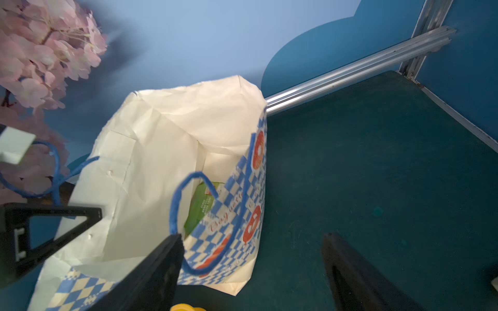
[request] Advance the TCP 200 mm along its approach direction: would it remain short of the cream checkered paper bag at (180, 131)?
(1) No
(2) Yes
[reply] (2) Yes
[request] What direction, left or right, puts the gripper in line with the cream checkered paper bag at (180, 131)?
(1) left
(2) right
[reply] (1) left
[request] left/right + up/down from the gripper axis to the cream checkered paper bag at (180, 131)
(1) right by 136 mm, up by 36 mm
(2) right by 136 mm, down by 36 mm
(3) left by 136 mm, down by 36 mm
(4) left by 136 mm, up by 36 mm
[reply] (3) left by 136 mm, down by 36 mm
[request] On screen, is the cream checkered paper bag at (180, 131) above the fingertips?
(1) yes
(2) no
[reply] (1) yes
